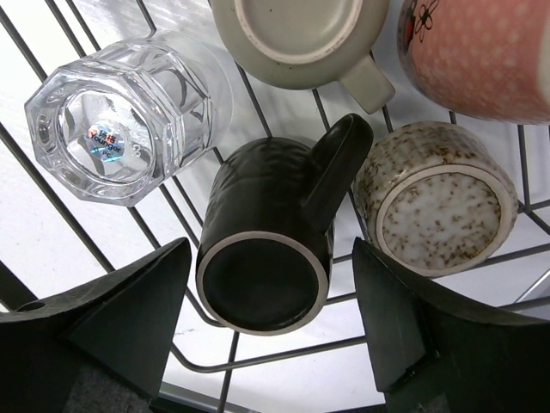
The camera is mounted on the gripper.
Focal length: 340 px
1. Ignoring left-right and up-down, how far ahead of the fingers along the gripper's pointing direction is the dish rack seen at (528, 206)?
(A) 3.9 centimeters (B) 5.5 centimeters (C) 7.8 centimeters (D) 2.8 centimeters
(A)
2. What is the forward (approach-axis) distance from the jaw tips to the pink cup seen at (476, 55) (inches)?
0.4 inches
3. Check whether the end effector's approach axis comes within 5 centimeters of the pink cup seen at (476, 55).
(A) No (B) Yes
(A)
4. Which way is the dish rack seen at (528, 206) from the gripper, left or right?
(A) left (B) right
(B)
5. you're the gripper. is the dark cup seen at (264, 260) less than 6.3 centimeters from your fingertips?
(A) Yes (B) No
(A)
